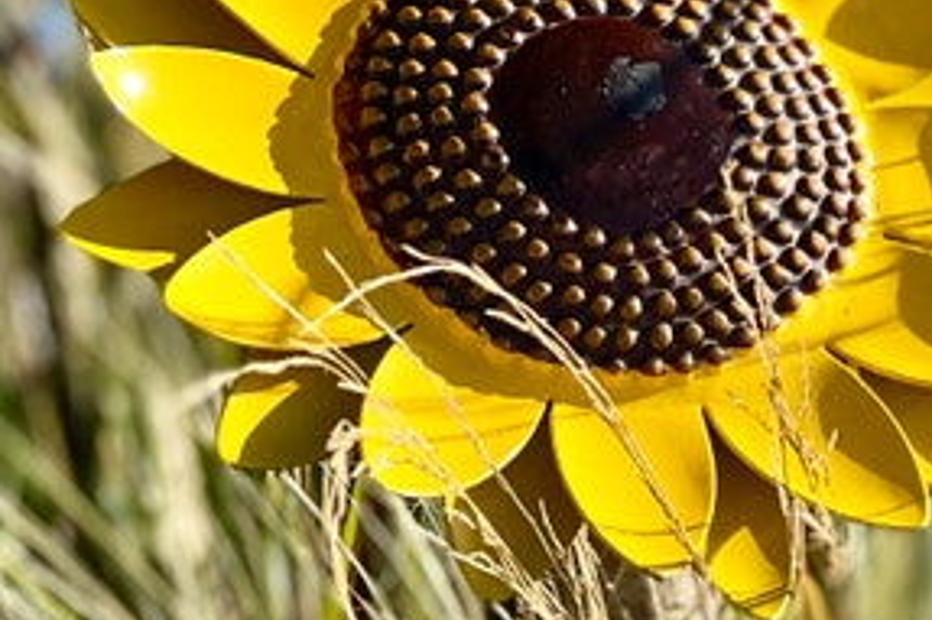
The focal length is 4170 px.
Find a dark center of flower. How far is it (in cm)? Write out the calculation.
Pixel: (602, 144)
Edges: (349, 53), (855, 241)
Apparent span = √((855 - 349)² + (241 - 53)²) = 540 px
True span ≈ 12.7 cm
Depth = focal length × true span / apparent span = 4170 × 12.7 / 540 = 98.1 cm
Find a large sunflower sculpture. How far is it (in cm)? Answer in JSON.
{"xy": [592, 147], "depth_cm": 97.8}
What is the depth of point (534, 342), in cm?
97.6
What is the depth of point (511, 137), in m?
0.974
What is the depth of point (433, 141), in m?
0.972
